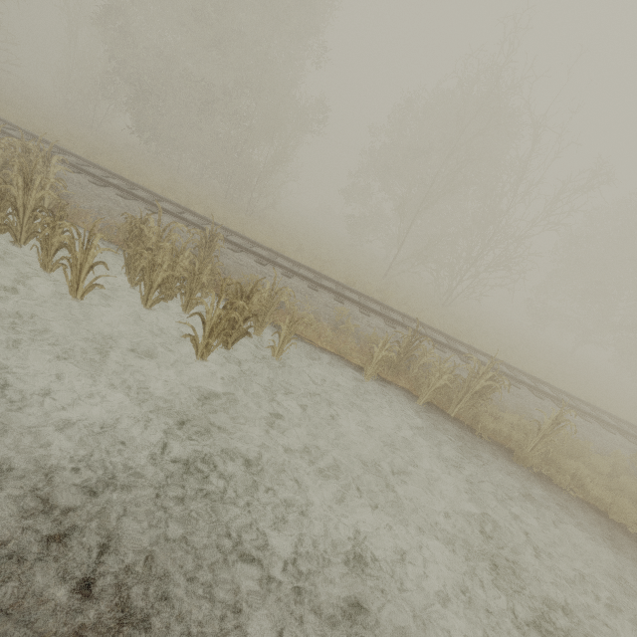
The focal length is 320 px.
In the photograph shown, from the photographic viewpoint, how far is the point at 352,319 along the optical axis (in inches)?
407

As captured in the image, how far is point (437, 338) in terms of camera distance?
1146 centimetres

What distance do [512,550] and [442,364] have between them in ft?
13.3

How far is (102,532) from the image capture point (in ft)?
10.2

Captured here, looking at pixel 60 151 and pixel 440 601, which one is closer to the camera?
pixel 440 601

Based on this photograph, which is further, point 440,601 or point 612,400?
point 612,400

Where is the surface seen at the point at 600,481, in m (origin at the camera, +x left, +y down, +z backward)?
(-7.27, 4.19, -8.20)

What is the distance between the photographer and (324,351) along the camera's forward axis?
871 cm

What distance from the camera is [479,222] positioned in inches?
821

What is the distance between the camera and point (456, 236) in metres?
22.2

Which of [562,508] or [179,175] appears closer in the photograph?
[562,508]

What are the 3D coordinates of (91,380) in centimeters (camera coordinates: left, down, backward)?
(335, 92, -469)

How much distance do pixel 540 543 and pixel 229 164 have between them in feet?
74.4

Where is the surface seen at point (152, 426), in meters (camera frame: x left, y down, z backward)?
(2.32, 1.51, -4.46)

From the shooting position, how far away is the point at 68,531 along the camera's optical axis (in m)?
3.00

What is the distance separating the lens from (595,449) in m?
10.1

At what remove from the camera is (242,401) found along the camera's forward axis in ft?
18.7

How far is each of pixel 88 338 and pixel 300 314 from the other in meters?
5.24

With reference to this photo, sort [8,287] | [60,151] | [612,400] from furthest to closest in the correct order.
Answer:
1. [612,400]
2. [60,151]
3. [8,287]

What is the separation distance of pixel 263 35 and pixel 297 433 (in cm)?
2371

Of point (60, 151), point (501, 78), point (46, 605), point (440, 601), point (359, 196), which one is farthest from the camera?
point (359, 196)

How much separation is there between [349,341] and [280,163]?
52.4ft
